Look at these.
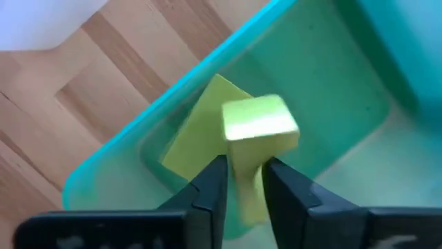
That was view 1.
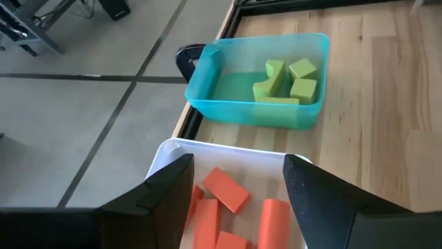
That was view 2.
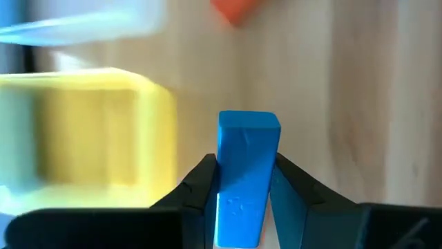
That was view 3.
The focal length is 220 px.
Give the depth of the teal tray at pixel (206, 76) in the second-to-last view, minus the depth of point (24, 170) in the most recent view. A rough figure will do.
12 centimetres
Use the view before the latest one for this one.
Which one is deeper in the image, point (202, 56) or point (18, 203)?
Point (18, 203)
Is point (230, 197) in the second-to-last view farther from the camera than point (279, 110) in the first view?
Yep
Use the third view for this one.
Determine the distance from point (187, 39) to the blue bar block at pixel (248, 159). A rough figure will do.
17 centimetres
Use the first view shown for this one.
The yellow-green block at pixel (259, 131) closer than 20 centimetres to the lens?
Yep
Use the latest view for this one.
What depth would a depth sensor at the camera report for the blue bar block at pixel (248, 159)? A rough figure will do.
8 centimetres
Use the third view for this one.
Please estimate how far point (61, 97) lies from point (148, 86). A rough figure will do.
12 centimetres
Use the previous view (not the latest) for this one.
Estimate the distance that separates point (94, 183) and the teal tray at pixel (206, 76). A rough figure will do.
147 centimetres
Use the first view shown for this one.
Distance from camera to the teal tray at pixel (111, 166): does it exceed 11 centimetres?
Yep
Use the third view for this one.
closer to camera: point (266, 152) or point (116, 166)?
Point (266, 152)
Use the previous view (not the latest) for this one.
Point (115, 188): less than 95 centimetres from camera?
Nope
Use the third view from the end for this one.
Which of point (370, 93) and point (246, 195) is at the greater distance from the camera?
Point (370, 93)
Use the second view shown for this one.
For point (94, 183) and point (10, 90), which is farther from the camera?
Point (10, 90)
